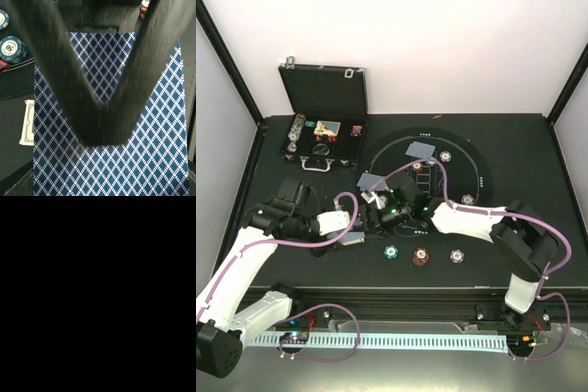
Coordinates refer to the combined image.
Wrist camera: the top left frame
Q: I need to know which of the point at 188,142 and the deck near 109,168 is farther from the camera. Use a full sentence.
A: Comparing the point at 188,142 with the deck near 109,168, the object at greater depth is the point at 188,142.
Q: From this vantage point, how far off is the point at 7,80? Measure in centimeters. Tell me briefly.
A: The point at 7,80 is at a depth of 27.7 cm.
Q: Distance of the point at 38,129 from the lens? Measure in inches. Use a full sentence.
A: The point at 38,129 lies at roughly 2.6 in from the camera.
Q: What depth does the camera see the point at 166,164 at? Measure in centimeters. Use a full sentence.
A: The estimated depth of the point at 166,164 from the camera is 6.3 cm.
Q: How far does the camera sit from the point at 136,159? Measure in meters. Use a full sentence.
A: In this image, the depth of the point at 136,159 is roughly 0.064 m.
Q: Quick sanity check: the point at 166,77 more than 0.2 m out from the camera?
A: no
